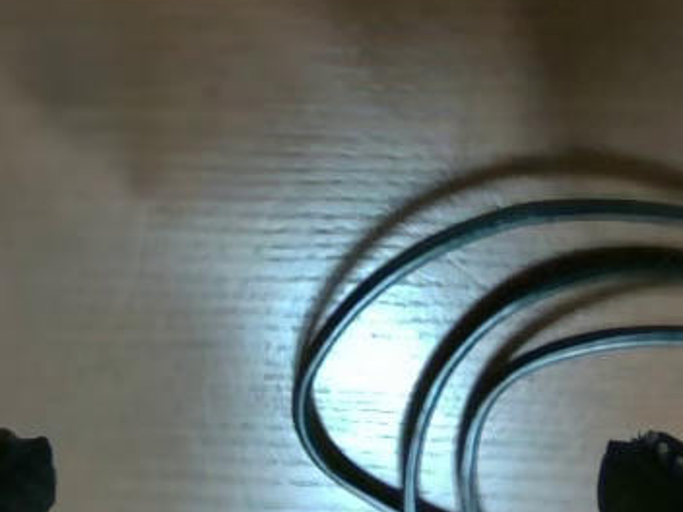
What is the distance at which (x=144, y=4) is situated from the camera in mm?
118

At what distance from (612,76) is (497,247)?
41 mm

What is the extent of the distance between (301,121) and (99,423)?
9.4cm

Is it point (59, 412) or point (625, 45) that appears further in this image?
point (59, 412)

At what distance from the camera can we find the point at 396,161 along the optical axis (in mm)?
131

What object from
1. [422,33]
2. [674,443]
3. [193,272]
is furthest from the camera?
[193,272]

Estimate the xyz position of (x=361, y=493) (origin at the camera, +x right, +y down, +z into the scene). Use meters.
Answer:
(0.005, 0.062, 0.167)

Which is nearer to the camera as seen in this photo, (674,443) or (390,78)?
(674,443)

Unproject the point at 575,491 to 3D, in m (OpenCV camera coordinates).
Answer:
(0.061, 0.062, 0.167)

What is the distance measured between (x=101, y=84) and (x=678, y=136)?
0.12 metres

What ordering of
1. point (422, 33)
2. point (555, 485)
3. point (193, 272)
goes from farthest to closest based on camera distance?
point (555, 485) > point (193, 272) > point (422, 33)

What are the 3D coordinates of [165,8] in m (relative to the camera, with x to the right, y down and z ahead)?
(-0.033, -0.047, 0.119)

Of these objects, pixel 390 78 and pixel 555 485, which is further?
pixel 555 485

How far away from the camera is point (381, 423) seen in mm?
159

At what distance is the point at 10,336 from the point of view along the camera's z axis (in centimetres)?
14.9

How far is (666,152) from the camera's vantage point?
5.10 inches

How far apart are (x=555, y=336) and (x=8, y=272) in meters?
0.13

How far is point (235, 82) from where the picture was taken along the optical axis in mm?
124

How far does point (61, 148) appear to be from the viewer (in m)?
0.13

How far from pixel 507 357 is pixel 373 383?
0.03 meters

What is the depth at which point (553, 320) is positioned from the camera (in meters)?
0.15

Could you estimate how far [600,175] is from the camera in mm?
131

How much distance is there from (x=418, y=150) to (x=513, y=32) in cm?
2.9
